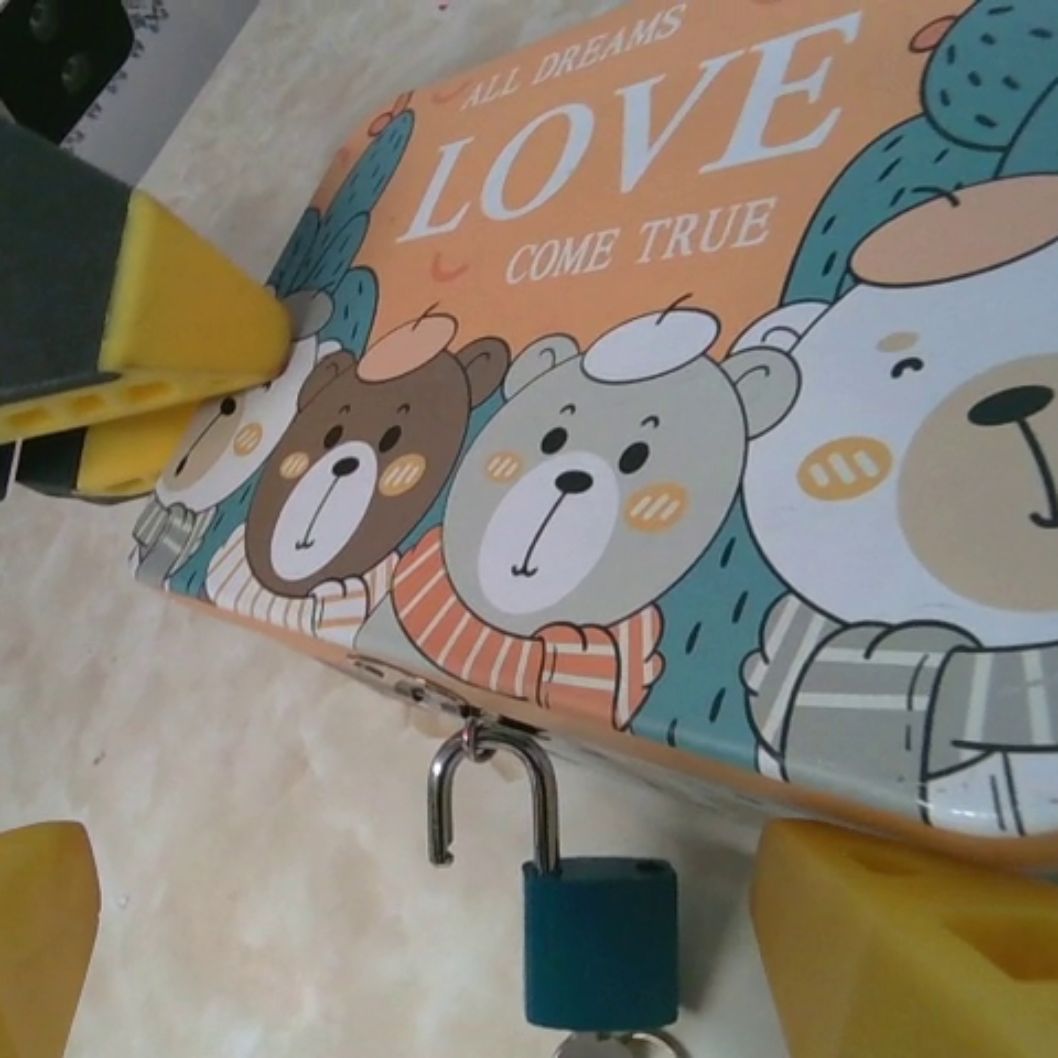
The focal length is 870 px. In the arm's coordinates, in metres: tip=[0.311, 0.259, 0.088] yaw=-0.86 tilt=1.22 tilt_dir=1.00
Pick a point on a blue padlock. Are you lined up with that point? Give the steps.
Blue padlock: at (600, 942)
Going straight down, the gripper lands at: (651, 953)
Gap right in the picture ≈ -0.007 m
Gap up in the picture ≈ 0.002 m
Picture right, in the arm's axes = (cos(yaw), sin(yaw)) = (cos(-0.86), sin(-0.86)) = (0.652, -0.758)
Picture up, in the arm's axes = (-sin(yaw), cos(yaw)) = (0.758, 0.652)
Move = gap right * picture right + gap up * picture up = -0.007 * (0.652, -0.758) + 0.002 * (0.758, 0.652) = (-0.003, 0.007) m
New position = tip + move = (0.311, 0.259) + (-0.003, 0.007) = (0.308, 0.266) m
Length of the move = sqrt((-0.003)^2 + 0.007^2) = 0.008 m
Lined up (within 0.02 m)? 0.008 < 0.02, so yes
